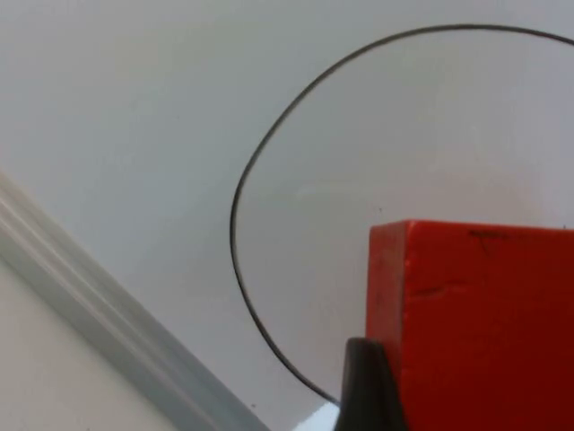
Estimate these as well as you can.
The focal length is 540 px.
Q: Give the 3D distance separating the drawn circle seen at (269, 162) and the red cube seen at (475, 314). Roughly is fine.
A: 0.07 meters
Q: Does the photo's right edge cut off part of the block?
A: Yes
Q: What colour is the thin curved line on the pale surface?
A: Dark grey or black
Q: Is pixel (503, 244) further away from the camera than pixel (439, 41)? True or false?
A: false
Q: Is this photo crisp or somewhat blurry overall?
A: Somewhat blurry
Q: What is the direct line distance between pixel (503, 244) and pixel (282, 210)? Roughly is fine.
A: 0.07 meters
Q: Work out how far the red cube seen at (475, 314) is from the camera's viewpoint. Roughly is fine.
A: 0.09 meters
